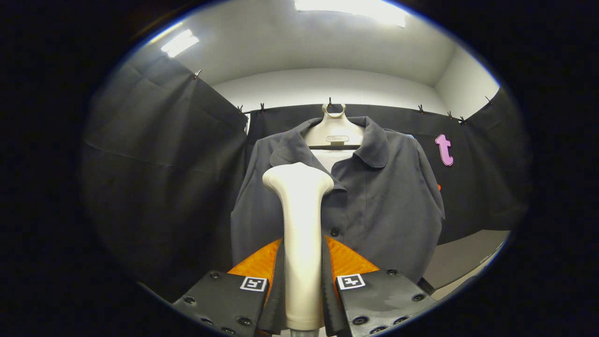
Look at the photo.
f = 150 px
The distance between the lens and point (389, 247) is 22.5cm.
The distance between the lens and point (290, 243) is 11.2cm.
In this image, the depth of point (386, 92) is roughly 137.6cm.
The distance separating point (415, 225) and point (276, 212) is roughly 28.2cm.
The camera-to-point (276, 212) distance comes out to 29.0cm.
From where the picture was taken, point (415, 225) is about 22.5cm away.
